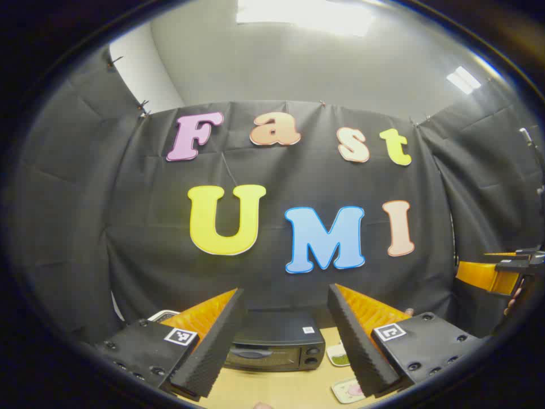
- Find the real distance, not the image one, between the black electric oven seen at (276, 342) and pixel (183, 217). Answer in a sentence.
- The direct distance between the black electric oven seen at (276, 342) and pixel (183, 217) works out to 66.7 cm.
- Along the viewing direction, how far away is the black electric oven seen at (276, 342)? Answer in a sentence.
- The black electric oven seen at (276, 342) is at a depth of 35.9 cm.
- Work out which of pixel (297, 315) and pixel (239, 231) is closer to the camera. Answer in a sentence.
- Of pixel (239, 231) and pixel (297, 315), the one nearer the lens is pixel (297, 315).
- Tell me how far into the scene pixel (308, 207) sits, measured from the camera. Answer in a sentence.
- From where the picture was taken, pixel (308, 207) is about 77.2 cm away.
- Give me the range from the camera to pixel (183, 217). Answer in a sentence.
- The camera sees pixel (183, 217) at a depth of 74.4 cm.
- Give me the range from the camera to pixel (357, 157). Answer in a sentence.
- Seen from the camera, pixel (357, 157) lies at a depth of 82.8 cm.
